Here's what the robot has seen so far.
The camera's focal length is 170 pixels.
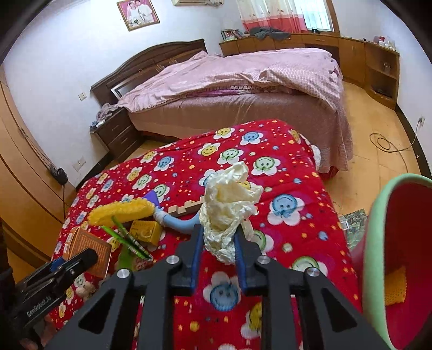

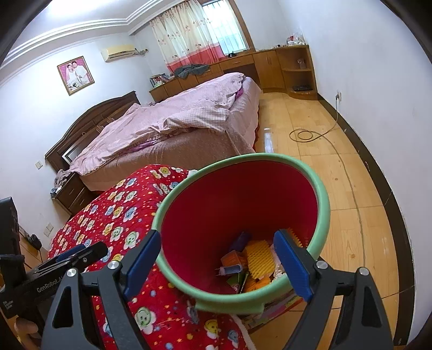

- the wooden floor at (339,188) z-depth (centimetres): 77.7
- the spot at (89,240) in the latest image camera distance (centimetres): 30.6
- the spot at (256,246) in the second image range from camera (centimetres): 38.3
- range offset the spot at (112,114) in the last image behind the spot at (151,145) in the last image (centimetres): 122.6
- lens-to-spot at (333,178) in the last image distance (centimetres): 84.6
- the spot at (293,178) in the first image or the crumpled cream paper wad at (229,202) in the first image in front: crumpled cream paper wad at (229,202) in the first image
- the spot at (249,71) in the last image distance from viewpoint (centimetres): 237.2
